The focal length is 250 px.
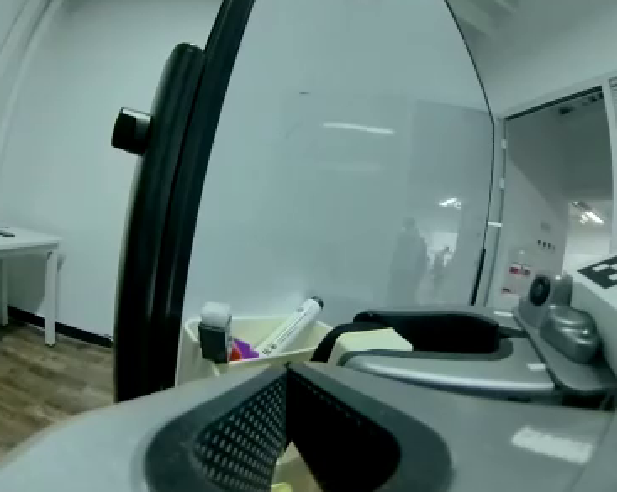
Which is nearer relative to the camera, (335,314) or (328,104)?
(328,104)

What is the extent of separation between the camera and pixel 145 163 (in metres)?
0.114

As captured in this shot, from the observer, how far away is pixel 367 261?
0.970 feet

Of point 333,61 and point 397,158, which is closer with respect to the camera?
point 333,61

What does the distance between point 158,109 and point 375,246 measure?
0.262m

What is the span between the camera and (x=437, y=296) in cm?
56.5

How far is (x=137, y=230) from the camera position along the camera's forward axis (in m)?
0.115

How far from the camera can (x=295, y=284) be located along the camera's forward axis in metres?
0.216

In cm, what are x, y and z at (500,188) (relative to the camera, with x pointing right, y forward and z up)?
(164.4, 190.6, 47.5)

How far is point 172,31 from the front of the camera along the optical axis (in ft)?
4.144

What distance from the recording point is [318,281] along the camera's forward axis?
0.779 ft

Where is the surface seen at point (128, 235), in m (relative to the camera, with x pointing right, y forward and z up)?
(-0.096, 0.115, 0.005)

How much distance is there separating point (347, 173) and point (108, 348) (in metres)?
2.088

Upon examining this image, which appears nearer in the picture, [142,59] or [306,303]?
[306,303]

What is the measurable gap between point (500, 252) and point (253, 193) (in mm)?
2529

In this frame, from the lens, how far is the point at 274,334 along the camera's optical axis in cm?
19.3

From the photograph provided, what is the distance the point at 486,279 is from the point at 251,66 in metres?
2.496

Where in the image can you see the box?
(239, 333)
